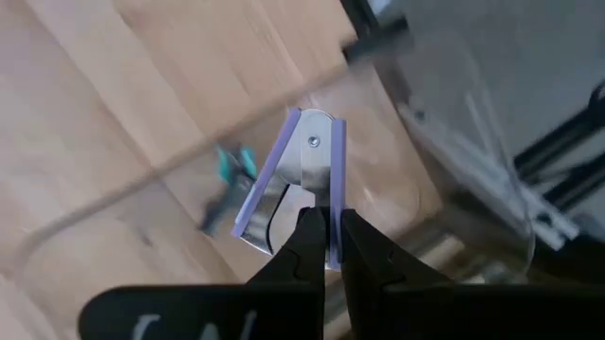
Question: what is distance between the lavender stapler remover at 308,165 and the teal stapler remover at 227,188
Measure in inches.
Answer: 6.0 inches

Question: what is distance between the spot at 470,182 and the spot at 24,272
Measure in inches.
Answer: 13.8 inches

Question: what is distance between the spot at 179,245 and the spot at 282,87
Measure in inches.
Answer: 6.1 inches

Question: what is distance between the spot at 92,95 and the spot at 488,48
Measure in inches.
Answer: 13.4 inches

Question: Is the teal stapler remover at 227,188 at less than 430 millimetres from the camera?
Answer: yes

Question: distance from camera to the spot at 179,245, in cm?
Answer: 25.4 centimetres

